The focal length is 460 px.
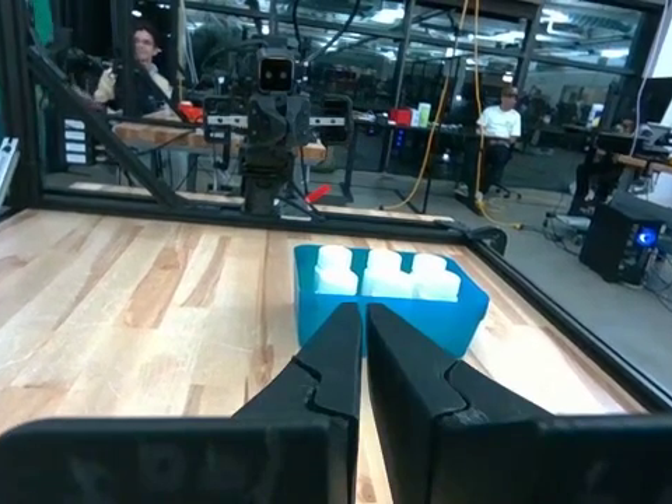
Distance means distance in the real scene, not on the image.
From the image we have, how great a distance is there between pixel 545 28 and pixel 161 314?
5080 mm

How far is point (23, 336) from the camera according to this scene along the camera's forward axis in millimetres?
393

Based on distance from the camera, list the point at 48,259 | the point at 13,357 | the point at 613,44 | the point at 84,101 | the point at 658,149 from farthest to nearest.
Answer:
the point at 613,44
the point at 658,149
the point at 84,101
the point at 48,259
the point at 13,357

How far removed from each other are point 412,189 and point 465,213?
1.788 ft

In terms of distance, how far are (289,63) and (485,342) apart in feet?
1.32

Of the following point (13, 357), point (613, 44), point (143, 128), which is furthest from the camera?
point (613, 44)

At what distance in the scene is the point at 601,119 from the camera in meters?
3.77

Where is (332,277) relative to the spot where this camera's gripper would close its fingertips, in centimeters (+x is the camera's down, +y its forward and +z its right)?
(0.9, 37.2, -1.2)

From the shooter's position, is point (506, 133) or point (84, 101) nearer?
point (84, 101)

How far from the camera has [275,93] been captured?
0.57 meters

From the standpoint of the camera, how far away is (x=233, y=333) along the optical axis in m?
0.45

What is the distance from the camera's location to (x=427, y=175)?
426.8cm

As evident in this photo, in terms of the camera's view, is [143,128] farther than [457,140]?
No

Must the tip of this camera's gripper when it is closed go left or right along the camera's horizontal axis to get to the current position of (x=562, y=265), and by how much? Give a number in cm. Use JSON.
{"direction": "right", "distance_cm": 167.3}

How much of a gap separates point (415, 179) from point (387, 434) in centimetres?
444.5

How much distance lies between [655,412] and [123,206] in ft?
2.40

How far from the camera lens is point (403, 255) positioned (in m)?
0.53

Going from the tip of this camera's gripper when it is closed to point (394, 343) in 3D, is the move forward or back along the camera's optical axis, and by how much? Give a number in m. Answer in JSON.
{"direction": "back", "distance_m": 0.027}

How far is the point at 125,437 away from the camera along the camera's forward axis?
3.4cm

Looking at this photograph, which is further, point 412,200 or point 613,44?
point 613,44

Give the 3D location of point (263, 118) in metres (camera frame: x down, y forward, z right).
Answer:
(-0.163, 0.550, -0.088)

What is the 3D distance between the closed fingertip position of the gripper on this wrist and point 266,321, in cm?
38.2

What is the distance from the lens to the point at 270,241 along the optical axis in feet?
2.33

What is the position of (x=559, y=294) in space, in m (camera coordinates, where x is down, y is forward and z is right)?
(0.266, 2.857, 1.394)

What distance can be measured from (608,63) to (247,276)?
5.21 m

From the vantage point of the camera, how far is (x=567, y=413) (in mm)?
395

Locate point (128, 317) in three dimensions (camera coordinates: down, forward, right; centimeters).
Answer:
(6.5, 44.8, -20.7)
